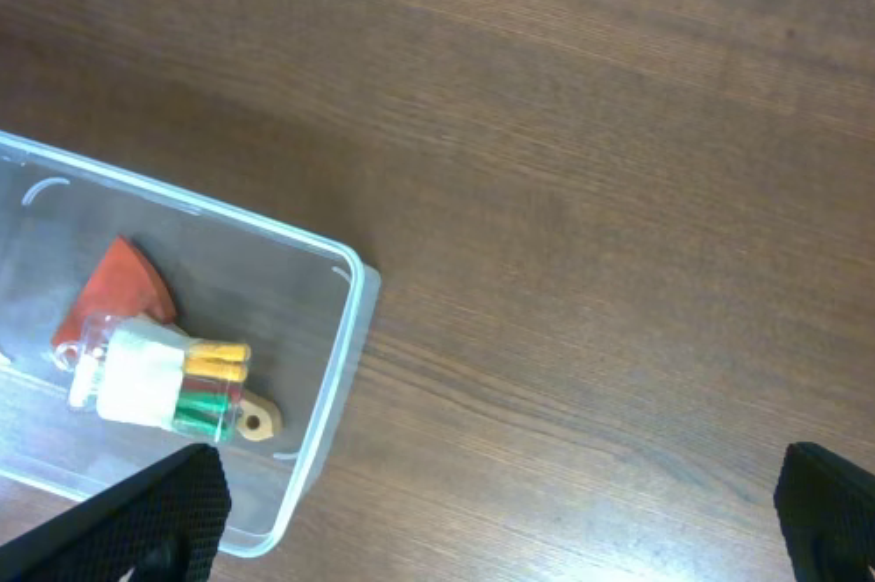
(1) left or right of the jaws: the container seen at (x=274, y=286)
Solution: left
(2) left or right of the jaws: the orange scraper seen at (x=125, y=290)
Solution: left
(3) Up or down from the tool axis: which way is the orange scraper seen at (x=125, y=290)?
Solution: down
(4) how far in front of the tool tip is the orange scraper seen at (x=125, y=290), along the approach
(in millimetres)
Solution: 296 millimetres
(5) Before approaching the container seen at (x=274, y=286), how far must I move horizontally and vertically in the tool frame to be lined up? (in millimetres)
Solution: left 164 millimetres and down 119 millimetres
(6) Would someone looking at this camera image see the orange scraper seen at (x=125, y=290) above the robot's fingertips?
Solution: yes
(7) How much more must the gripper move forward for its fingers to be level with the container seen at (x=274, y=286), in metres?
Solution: 0.304 metres
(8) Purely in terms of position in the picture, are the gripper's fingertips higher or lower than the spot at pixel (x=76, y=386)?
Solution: lower
